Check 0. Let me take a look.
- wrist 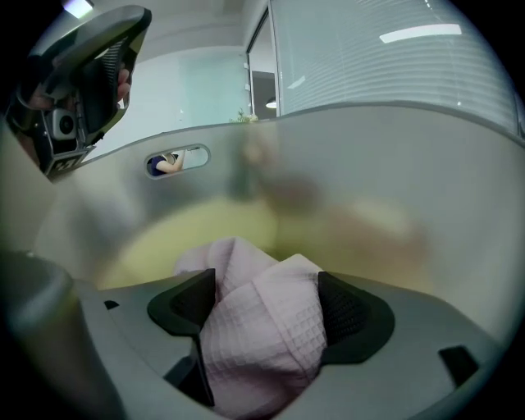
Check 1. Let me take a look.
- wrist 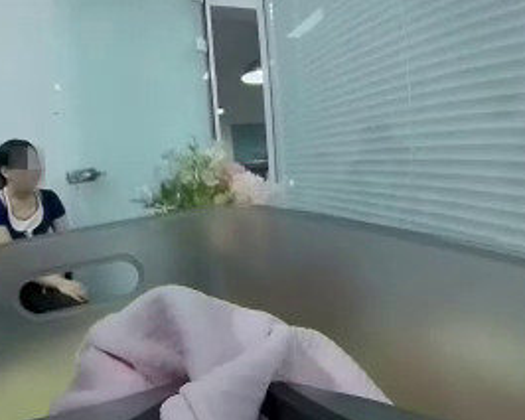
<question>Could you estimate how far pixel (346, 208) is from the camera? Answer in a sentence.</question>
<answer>Its depth is about 0.73 m.</answer>
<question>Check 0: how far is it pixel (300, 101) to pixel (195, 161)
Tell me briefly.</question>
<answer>roughly 1.58 m</answer>
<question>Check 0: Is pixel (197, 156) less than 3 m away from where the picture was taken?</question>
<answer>Yes.</answer>
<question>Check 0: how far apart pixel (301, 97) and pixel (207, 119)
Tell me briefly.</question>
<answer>Best guess: 1.42 m.</answer>
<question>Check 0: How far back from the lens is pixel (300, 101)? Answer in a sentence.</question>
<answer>I'd say 0.55 m.</answer>
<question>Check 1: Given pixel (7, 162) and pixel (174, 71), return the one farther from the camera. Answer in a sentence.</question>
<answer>It's pixel (174, 71).</answer>
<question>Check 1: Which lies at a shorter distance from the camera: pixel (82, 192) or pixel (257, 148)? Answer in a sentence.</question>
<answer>Pixel (82, 192) is the nearer one.</answer>
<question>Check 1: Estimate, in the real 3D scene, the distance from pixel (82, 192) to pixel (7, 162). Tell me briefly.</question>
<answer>0.62 m</answer>
